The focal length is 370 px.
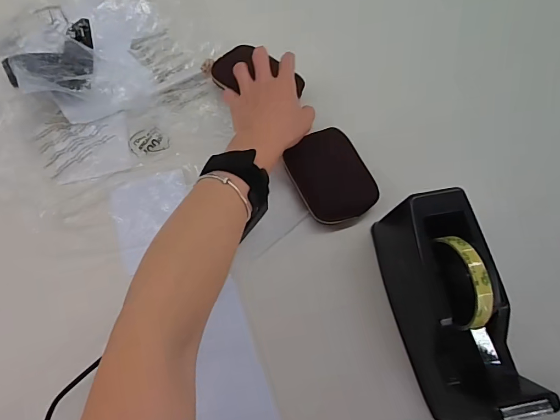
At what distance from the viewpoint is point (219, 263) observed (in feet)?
0.937

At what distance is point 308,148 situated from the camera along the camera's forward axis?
43.6 cm

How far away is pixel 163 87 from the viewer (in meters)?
0.494

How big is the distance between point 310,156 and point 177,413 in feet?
0.988

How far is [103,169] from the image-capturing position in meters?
0.432

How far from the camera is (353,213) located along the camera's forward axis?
16.86 inches

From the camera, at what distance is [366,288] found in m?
0.414

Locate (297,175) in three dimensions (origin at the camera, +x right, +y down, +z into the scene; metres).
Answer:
(0.020, -0.039, 0.437)

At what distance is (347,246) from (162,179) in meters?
0.230

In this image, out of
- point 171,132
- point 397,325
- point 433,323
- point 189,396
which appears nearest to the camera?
point 189,396

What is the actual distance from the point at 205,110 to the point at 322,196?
194 millimetres

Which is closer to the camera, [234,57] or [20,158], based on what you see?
[20,158]

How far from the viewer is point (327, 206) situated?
0.427 m

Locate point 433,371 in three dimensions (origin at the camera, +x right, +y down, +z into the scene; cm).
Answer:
(13.9, 14.8, 34.8)

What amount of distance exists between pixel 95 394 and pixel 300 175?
302 millimetres

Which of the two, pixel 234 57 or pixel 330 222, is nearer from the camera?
pixel 330 222

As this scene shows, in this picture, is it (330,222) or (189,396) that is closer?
(189,396)

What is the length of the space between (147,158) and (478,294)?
0.374 meters

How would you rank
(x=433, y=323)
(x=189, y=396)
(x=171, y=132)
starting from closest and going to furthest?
(x=189, y=396)
(x=433, y=323)
(x=171, y=132)

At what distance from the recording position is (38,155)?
1.392ft

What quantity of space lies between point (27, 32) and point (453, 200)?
0.584m

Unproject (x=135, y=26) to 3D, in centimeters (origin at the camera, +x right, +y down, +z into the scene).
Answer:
(-20.9, -26.3, 52.6)

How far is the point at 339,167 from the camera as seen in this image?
0.433m
